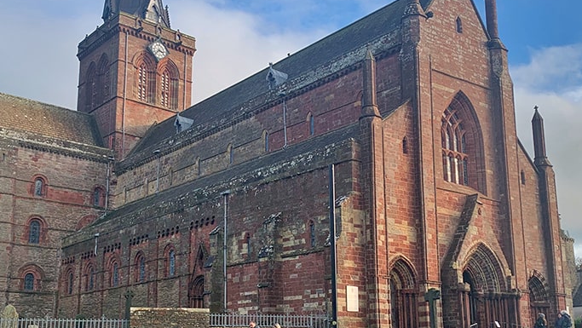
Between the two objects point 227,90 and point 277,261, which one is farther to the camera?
point 227,90

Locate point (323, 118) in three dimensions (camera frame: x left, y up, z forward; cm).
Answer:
(-154, 215, 3621)

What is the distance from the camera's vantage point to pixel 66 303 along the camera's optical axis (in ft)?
157

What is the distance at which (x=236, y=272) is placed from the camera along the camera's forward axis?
108 feet

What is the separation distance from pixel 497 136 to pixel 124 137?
30188mm

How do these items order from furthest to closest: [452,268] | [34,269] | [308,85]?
1. [34,269]
2. [308,85]
3. [452,268]

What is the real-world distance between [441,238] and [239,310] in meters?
8.85

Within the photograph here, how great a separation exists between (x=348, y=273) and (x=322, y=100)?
10795 millimetres

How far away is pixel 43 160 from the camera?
51224 mm

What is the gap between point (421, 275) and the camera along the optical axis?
97.3 ft

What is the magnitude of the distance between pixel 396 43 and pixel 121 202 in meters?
27.2

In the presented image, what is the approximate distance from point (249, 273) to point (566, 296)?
14.4m

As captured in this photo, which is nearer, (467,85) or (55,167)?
(467,85)

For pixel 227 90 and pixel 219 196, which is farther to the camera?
pixel 227 90

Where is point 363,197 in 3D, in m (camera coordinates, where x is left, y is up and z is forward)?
(-2.81, -1.28, 29.61)

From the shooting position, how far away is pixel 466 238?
31189 millimetres

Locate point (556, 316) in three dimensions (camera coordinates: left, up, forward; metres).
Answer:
(-11.67, -6.69, 33.82)

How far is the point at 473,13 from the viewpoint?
119 ft

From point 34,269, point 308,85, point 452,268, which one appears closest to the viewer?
point 452,268

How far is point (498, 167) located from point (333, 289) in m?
23.1

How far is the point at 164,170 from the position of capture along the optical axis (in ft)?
158

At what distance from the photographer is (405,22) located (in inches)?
1291

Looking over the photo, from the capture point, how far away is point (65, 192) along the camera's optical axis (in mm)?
51783
